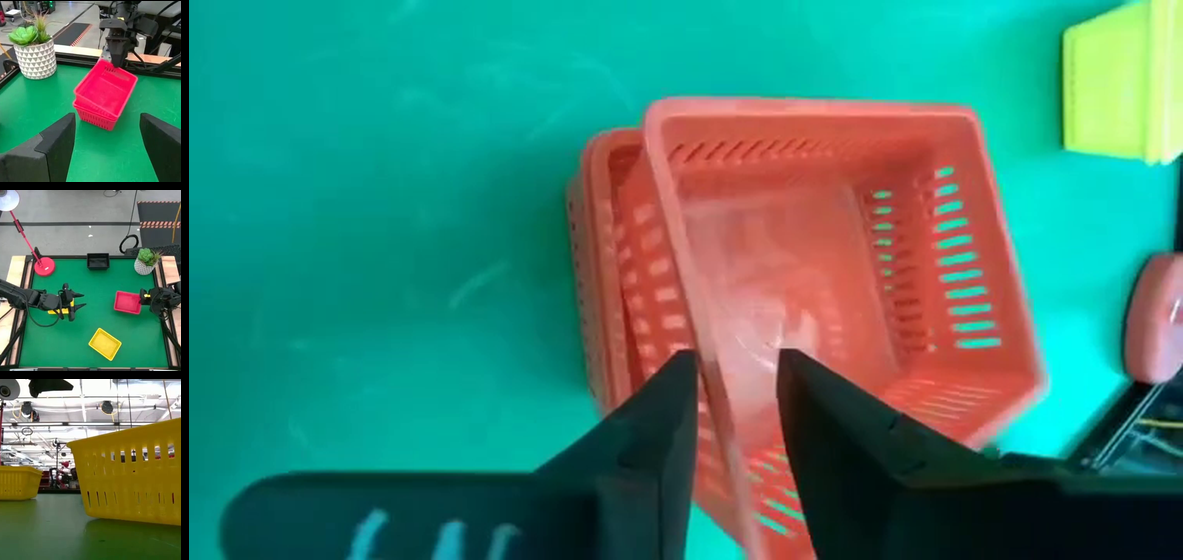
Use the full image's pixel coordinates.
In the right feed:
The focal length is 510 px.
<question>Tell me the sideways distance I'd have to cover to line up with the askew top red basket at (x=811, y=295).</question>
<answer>Right: 1.7 inches</answer>
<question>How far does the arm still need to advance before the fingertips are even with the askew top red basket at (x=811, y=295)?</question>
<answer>4.1 inches</answer>
